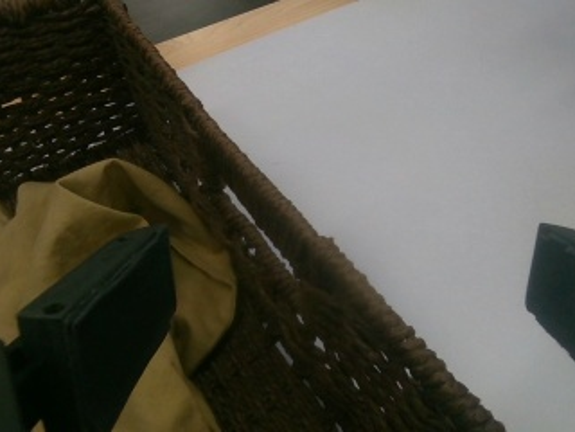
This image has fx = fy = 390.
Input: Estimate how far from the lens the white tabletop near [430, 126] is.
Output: approximately 0.336 metres
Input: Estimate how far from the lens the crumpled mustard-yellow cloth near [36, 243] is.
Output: approximately 0.178 metres
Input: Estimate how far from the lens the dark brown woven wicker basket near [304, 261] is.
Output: approximately 0.143 metres
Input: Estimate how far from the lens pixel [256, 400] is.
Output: approximately 0.203 metres
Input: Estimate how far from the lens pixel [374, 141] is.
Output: approximately 0.327 metres
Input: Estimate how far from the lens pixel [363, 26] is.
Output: approximately 0.441 metres
